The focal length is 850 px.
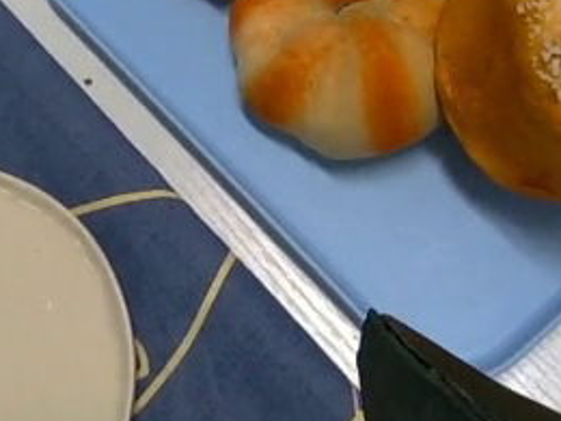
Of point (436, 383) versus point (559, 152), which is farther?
point (559, 152)

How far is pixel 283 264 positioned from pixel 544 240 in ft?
0.36

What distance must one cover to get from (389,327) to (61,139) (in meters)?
0.29

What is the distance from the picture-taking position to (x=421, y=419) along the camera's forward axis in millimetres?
117

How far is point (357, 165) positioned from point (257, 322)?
0.272ft

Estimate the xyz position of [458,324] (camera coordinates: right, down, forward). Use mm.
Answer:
(72, 48, 360)

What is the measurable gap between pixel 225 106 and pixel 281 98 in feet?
0.14

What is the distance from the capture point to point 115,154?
1.276ft

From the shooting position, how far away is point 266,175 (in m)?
0.39

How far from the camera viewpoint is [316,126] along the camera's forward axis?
0.36 metres

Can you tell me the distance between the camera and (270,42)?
14.50 inches

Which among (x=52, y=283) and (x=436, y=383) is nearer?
(x=436, y=383)

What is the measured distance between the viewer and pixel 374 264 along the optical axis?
370mm

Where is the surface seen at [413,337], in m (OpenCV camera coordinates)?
(0.020, 0.019, 0.132)

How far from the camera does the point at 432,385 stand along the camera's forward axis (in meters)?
0.11

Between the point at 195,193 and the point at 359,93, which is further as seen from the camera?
the point at 195,193

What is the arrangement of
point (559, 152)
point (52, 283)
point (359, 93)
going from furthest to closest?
point (52, 283) > point (359, 93) > point (559, 152)

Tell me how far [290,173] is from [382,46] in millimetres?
72

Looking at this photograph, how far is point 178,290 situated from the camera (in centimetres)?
36.8

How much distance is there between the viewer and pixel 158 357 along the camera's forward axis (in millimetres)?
364

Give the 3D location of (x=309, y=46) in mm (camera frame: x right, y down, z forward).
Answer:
(11, -67, 356)

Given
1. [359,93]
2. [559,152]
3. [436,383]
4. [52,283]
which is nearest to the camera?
[436,383]

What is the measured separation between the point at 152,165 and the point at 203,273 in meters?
0.06
